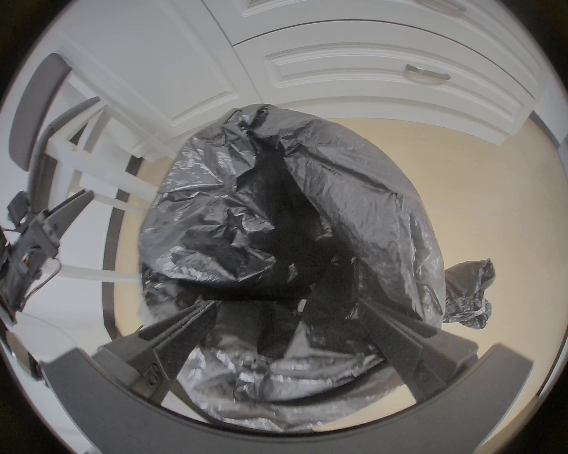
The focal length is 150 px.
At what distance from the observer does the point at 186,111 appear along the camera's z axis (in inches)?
14.23

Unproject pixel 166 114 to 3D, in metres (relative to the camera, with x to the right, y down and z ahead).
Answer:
(-0.392, -0.378, 0.356)

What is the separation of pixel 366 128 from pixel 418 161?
0.16 metres

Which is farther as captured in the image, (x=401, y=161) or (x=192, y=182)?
(x=401, y=161)

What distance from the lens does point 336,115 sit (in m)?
0.36

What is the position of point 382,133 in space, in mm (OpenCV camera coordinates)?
(256, -245, 320)

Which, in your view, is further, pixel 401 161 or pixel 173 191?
pixel 401 161

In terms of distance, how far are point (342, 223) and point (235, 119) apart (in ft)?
0.39

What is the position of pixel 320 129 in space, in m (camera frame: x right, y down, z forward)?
(0.025, -0.067, 0.092)

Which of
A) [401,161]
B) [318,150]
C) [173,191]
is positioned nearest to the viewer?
[318,150]

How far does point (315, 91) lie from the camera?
29.1cm

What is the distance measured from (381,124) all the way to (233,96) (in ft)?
1.33

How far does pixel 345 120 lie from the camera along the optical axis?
35.8cm

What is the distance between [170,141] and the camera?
0.50 metres

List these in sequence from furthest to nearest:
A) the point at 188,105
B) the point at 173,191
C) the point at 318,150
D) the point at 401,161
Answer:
the point at 188,105
the point at 401,161
the point at 173,191
the point at 318,150

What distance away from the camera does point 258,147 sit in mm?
123

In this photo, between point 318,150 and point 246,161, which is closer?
point 318,150

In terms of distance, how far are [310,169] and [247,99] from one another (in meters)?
0.40

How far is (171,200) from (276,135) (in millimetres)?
107

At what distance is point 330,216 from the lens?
0.09m

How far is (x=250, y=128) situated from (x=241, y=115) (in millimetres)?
14

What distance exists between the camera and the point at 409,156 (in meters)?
0.29

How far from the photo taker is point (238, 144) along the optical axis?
0.12 metres
